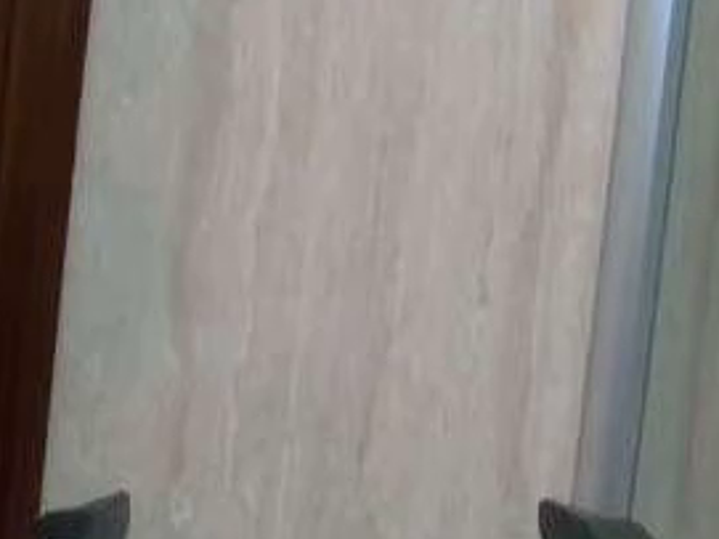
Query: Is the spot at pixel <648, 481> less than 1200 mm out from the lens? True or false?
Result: True.
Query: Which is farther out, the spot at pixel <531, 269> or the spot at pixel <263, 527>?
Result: The spot at pixel <531, 269>.
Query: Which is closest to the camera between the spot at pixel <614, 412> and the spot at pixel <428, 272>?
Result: The spot at pixel <428, 272>.
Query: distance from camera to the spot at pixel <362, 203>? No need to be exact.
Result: Approximately 626 mm.
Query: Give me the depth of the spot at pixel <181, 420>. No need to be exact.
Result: Approximately 556 mm.
